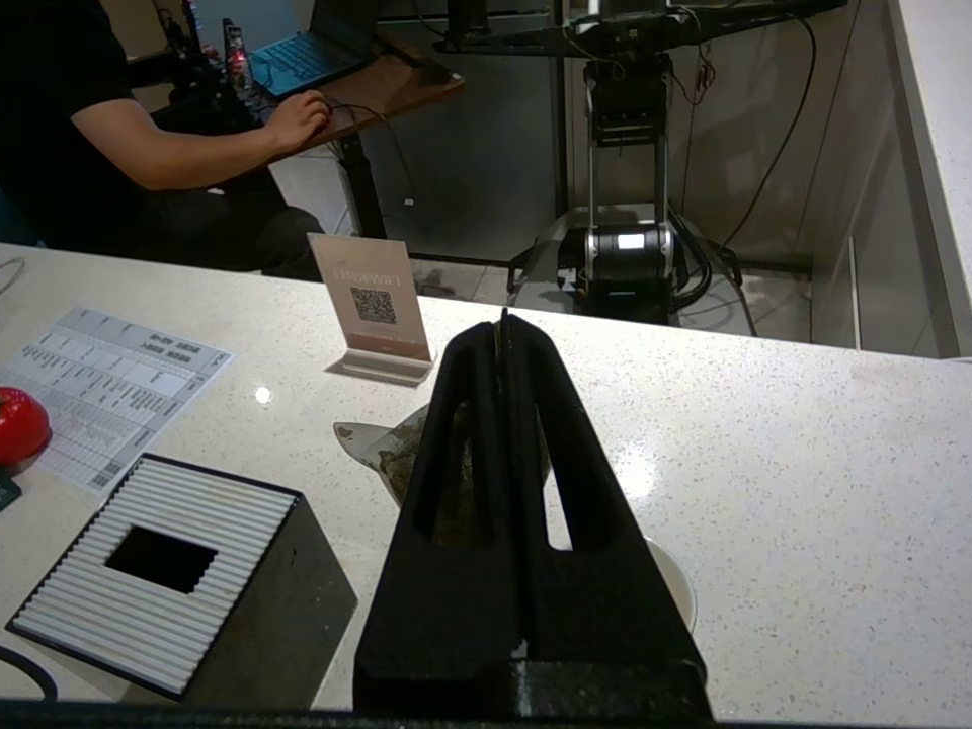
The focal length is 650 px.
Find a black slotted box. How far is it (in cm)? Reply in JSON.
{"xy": [168, 568], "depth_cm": 39.4}
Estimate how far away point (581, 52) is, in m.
1.298
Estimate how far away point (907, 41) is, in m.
1.066
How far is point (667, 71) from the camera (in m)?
1.300
